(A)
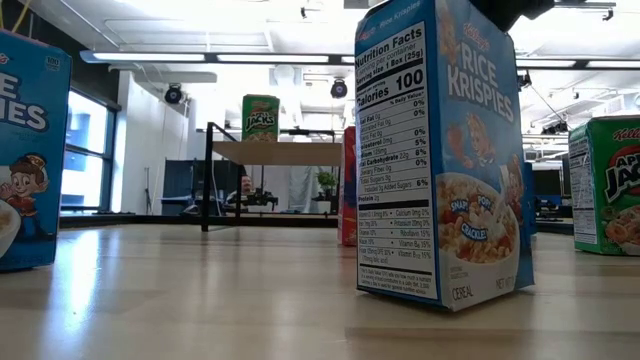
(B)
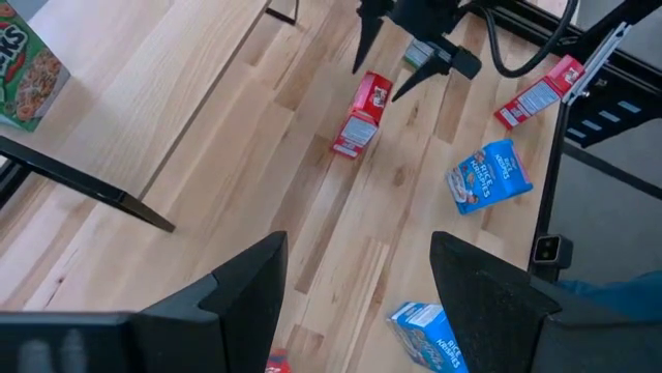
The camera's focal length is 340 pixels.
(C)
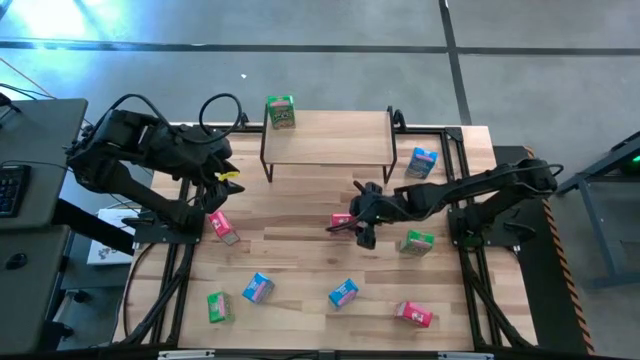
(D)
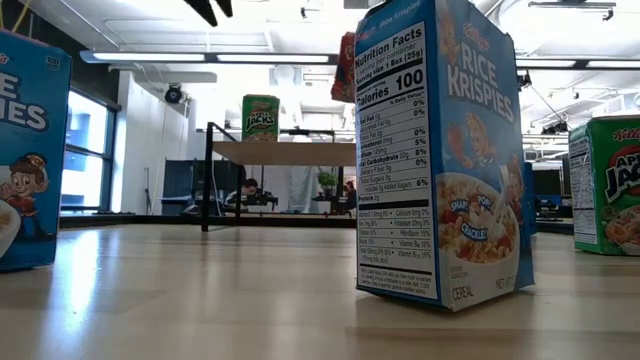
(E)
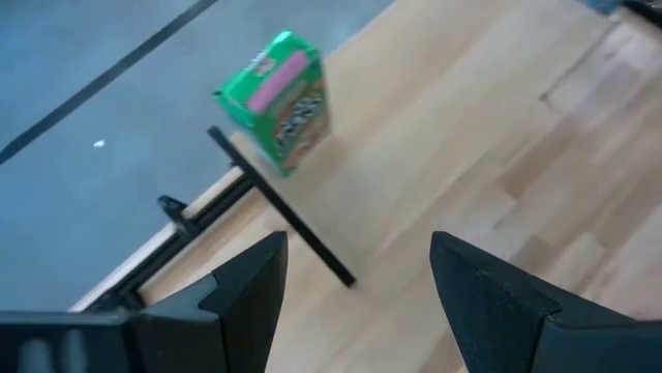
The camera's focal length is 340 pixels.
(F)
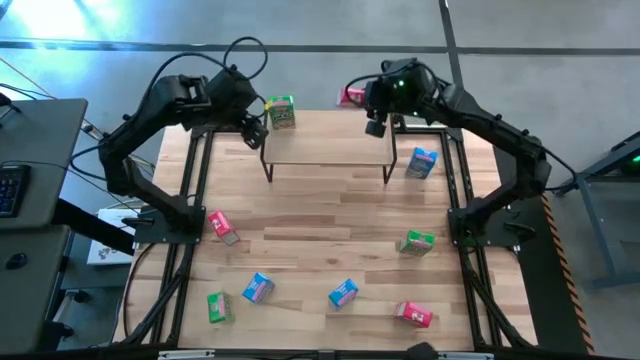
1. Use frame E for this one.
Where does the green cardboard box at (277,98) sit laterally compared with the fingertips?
Left 5.0 centimetres.
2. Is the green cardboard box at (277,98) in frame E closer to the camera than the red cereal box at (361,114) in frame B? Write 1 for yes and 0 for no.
1
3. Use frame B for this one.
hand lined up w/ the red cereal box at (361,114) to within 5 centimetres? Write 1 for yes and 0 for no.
1
